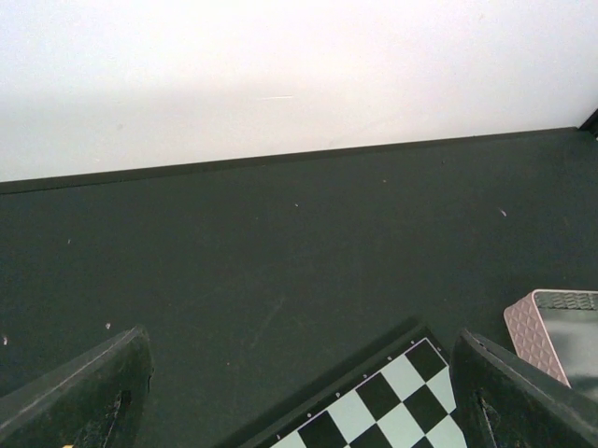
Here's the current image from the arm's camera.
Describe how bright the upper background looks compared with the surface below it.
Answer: Much brighter
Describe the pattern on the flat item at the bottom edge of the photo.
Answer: It has a checkered pattern of alternating black and white squares.
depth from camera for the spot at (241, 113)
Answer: 0.468 m
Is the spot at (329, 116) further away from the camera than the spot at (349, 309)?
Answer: Yes
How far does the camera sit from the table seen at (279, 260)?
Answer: 0.421 m
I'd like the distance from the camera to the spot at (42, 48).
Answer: 0.343 m
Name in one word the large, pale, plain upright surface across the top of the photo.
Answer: Wall
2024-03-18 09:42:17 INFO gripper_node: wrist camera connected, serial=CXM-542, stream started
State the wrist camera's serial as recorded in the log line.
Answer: CXM-542
